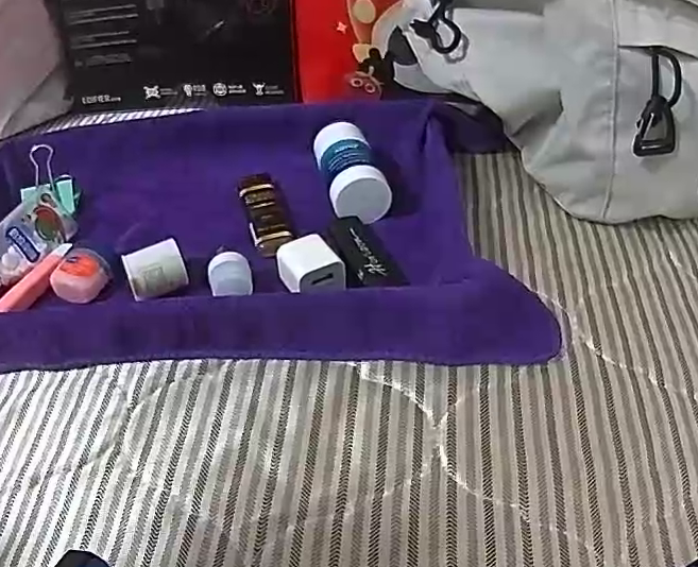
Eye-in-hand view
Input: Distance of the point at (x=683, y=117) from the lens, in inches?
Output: It's about 13.9 inches away.
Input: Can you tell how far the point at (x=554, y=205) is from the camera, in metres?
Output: It's 0.431 metres away.
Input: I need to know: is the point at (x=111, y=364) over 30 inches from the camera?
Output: no
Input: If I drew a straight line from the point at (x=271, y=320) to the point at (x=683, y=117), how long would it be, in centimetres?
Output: ~27.1 centimetres
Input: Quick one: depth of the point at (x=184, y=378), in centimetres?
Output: 32.6 centimetres, roughly.
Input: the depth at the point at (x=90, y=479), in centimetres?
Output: Maybe 28.1 centimetres.
